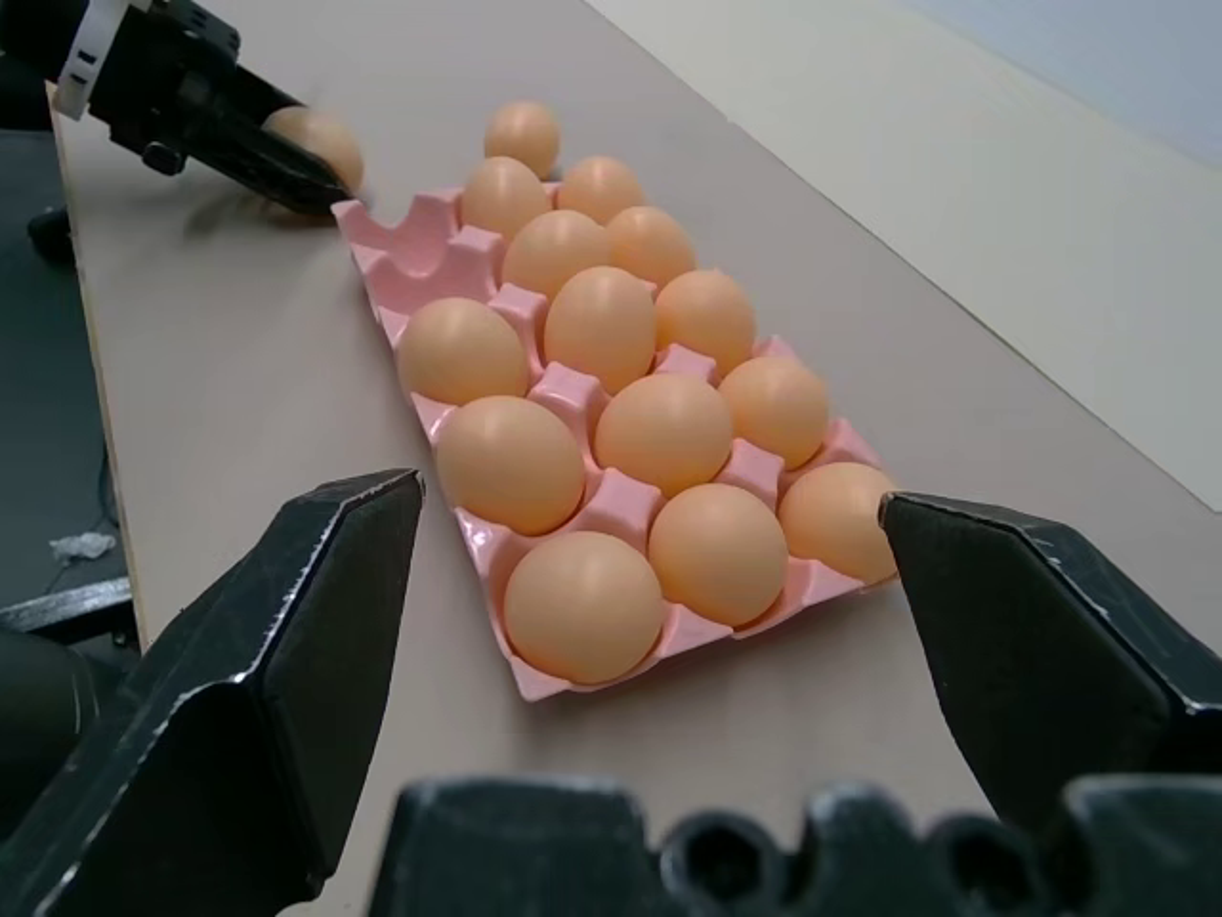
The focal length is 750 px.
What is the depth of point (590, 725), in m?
0.201
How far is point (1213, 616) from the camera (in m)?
0.259
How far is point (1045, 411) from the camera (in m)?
0.329
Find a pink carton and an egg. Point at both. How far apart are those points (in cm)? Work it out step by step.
Pink carton: pixel (426, 258), depth ≈ 32.4 cm
Egg: pixel (510, 467), depth ≈ 21.0 cm
Difference in the image plane ≈ 10.2 cm
Depth difference = 32.4 − 21.0 = 11.4 cm
Distance = √(difference in the image plane² + depth difference²) = √(10.2² + 11.4²) = 15.3 cm
